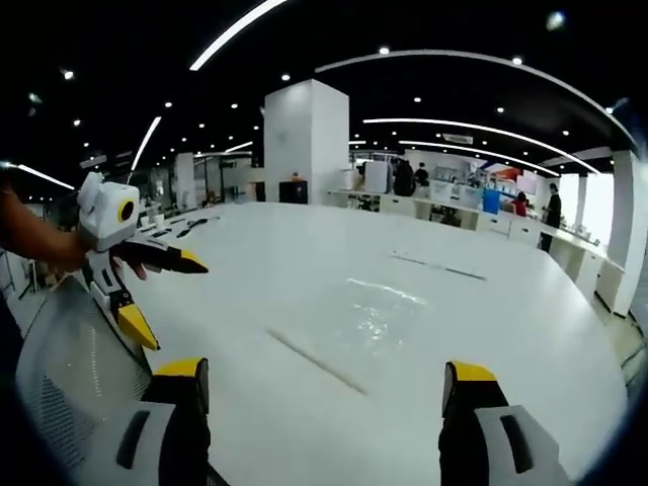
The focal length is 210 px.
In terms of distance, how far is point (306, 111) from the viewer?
2.344 meters

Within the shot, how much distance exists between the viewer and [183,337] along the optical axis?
0.259 m

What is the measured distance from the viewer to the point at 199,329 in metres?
0.281

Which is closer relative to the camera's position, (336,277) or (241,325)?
(241,325)

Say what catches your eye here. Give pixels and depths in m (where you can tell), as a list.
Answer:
- table (527, 334)
- bag (377, 312): 0.341 m
- white pillar (299, 142): 2.559 m

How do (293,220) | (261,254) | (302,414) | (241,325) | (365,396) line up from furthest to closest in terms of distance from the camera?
1. (293,220)
2. (261,254)
3. (241,325)
4. (365,396)
5. (302,414)

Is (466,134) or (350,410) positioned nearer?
(350,410)

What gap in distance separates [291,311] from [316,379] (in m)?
0.143

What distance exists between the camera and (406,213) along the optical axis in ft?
7.504

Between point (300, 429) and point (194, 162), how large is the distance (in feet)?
20.935

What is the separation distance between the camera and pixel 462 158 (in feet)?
15.627

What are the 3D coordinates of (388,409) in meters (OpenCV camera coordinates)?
(0.066, 0.155, 0.176)

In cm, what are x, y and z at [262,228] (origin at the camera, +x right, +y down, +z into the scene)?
(-26.0, -13.4, 86.2)

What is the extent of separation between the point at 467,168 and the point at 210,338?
6818mm

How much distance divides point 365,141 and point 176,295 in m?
6.367

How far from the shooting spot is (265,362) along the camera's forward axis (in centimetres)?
23.8

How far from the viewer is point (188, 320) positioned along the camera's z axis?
29.9 cm

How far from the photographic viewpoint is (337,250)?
61.2cm
